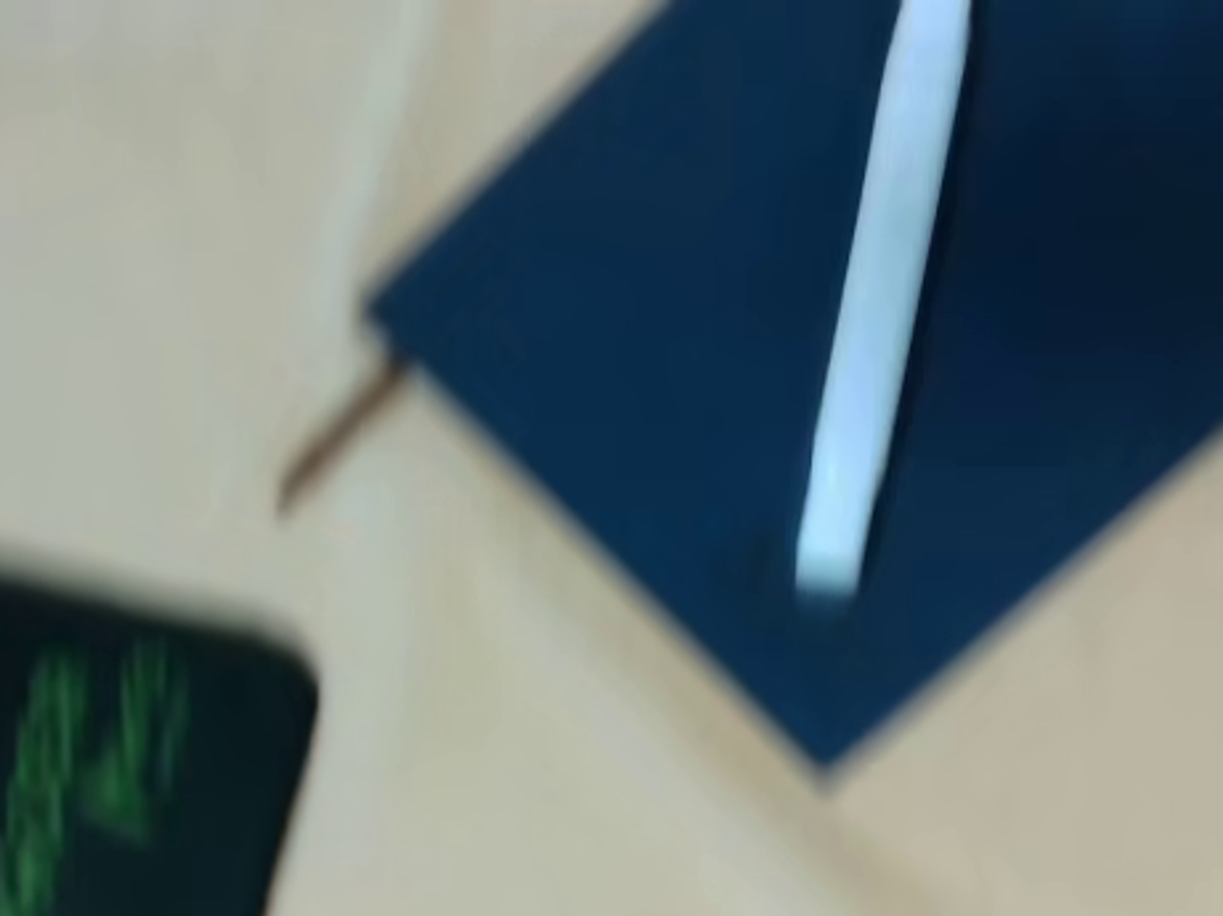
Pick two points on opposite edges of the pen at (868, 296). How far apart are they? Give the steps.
True size ≈ 1.6 cm
Opposite edges: (842, 292), (915, 305)
Size in pixels = sqrt((915 - 842)^2 + (305 - 292)^2) = 74 px
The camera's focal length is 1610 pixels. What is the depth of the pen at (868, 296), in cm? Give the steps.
Distance = focal length * true size / size in pixels = 1610 * 1.6 / 74 = 34.8 cm
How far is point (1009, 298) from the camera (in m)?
0.353
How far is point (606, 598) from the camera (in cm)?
37.8
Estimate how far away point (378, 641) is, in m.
0.386
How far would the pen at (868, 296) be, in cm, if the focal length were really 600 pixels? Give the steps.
Distance = focal length * true size / size in pixels = 600 * 1.6 / 74 = 13.0 cm
